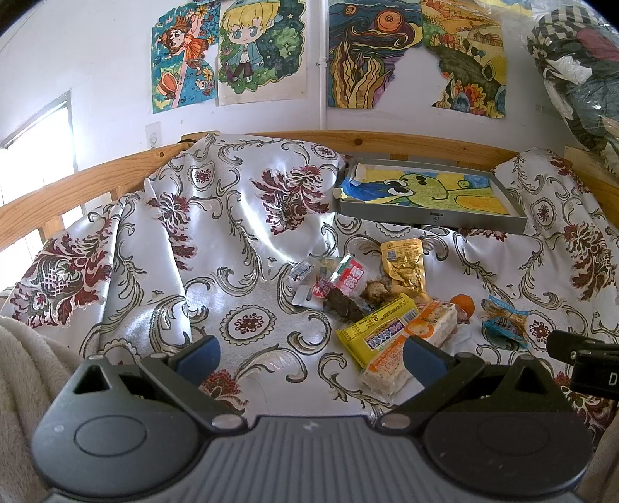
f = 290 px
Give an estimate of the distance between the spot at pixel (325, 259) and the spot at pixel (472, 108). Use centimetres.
Somewhere around 64.1 cm.
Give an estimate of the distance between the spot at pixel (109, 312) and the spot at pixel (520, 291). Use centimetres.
Somewhere around 54.7 cm.
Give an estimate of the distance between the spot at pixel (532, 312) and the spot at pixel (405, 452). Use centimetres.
Somewhere around 39.8 cm.
